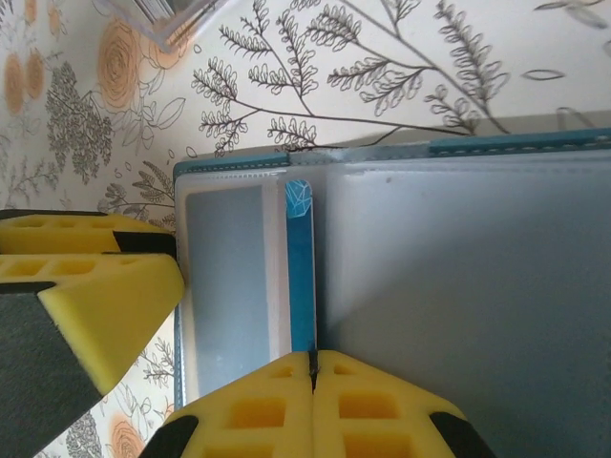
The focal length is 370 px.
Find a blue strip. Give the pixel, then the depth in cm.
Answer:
(300, 258), 9.6 cm

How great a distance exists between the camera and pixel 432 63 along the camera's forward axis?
0.08 m

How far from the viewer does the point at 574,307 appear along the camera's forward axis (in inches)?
2.60

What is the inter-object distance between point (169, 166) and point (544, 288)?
13.3 centimetres

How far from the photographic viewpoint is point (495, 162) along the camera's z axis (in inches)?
2.85

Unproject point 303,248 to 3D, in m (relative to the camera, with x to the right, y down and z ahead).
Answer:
(-0.001, 0.005, 0.096)

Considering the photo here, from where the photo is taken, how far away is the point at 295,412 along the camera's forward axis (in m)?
0.06

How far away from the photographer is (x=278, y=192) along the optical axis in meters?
0.10

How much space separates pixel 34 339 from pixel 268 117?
0.09 m

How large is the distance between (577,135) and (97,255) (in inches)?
4.91

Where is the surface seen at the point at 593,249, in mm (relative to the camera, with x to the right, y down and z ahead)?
(50, 4, 64)

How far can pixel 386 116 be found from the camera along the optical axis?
0.301 ft

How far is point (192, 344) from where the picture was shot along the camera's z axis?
0.14 metres

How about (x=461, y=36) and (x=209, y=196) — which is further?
(x=209, y=196)

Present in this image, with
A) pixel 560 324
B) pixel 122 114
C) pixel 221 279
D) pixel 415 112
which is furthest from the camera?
pixel 122 114

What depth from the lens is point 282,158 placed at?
0.361ft

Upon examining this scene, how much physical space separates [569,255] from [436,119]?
39 mm

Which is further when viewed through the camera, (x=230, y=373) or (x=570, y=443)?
(x=230, y=373)
